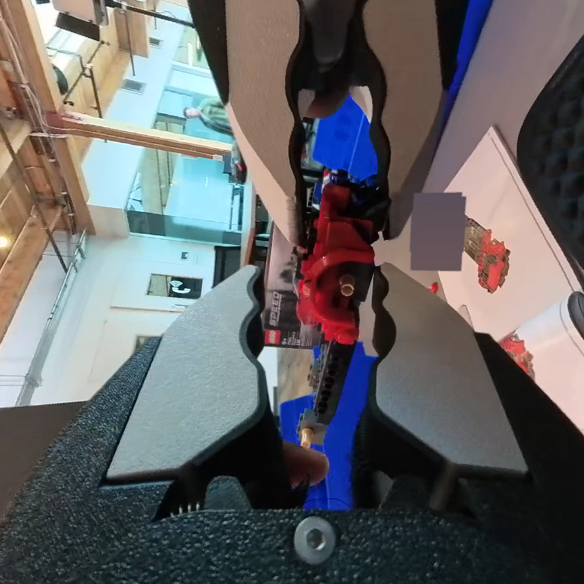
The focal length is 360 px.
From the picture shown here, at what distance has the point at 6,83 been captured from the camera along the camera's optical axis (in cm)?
408.5

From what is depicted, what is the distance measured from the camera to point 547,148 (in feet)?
0.767

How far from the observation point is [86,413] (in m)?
0.076

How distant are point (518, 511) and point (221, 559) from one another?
0.045 m

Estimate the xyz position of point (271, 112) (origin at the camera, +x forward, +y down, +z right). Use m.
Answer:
(0.125, -0.063, -0.006)

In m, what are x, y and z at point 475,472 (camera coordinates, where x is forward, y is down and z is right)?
(0.060, 0.031, 0.032)

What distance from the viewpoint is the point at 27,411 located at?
659 millimetres

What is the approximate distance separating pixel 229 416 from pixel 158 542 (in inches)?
0.96

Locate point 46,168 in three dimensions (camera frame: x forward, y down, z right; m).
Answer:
(4.935, -1.621, -3.189)

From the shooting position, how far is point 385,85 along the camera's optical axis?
4.87 inches

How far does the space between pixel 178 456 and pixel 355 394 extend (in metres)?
0.394

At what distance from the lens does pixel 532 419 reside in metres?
0.067

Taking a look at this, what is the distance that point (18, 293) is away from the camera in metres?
4.478

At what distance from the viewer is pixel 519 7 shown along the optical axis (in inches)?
11.67

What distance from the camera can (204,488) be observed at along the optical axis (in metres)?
0.066

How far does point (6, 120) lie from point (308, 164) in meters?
4.354

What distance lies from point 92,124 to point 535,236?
5.307 metres
